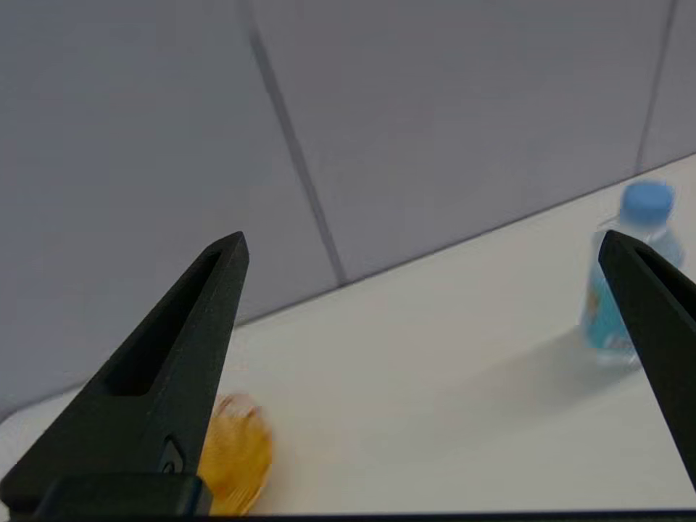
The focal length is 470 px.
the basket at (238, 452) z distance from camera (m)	0.40
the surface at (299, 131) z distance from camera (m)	0.43
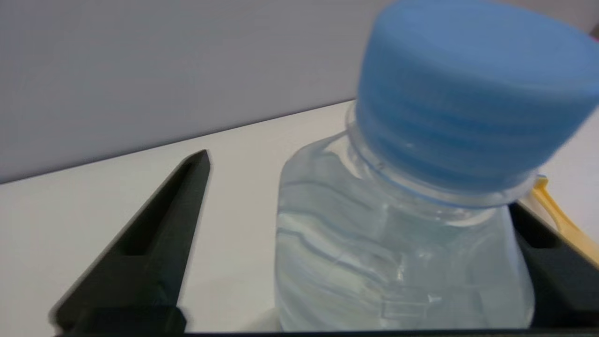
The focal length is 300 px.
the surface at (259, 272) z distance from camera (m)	0.20
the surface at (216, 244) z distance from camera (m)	0.21
